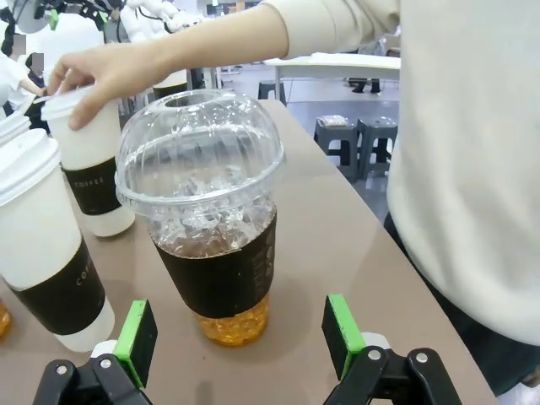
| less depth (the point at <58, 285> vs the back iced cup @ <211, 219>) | back iced cup @ <211, 219> |
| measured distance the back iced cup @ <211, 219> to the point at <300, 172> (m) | 0.331 |
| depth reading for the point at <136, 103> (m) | 2.142 |
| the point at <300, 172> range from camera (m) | 0.454 |
